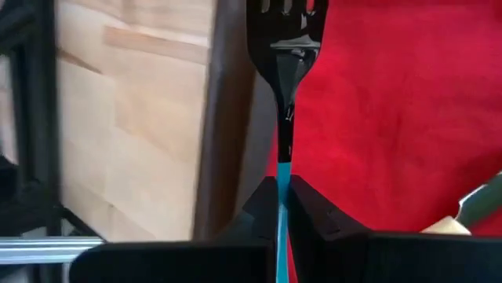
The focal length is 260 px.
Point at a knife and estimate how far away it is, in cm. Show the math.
Pixel: (480, 203)
Edges: (460, 200), (478, 222)
Apparent span = √((478 - 460)² + (222 - 200)²) = 28 px
True span ≈ 1.1 cm
Distance = focal length × true span / apparent span = 260 × 1.1 / 28 = 10.2 cm
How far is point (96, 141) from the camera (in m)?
0.274
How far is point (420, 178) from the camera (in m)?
0.113
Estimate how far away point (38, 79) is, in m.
0.270
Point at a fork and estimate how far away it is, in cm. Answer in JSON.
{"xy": [285, 30], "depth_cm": 8.8}
